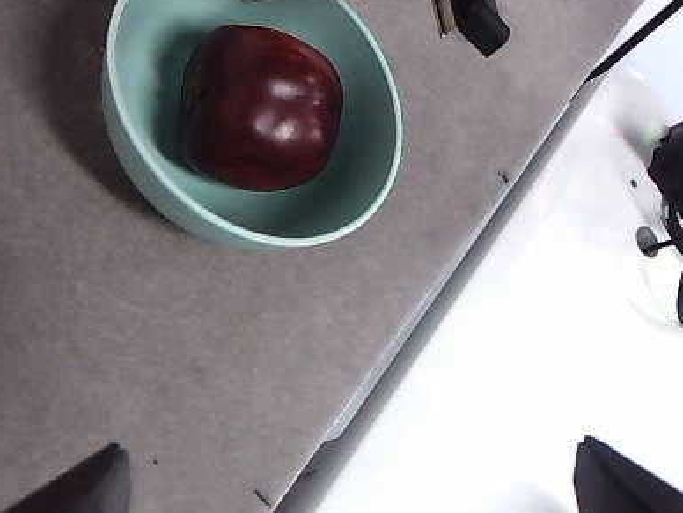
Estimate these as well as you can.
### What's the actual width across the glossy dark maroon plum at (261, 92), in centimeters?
6 cm

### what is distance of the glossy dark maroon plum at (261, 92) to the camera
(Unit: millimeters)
288 mm

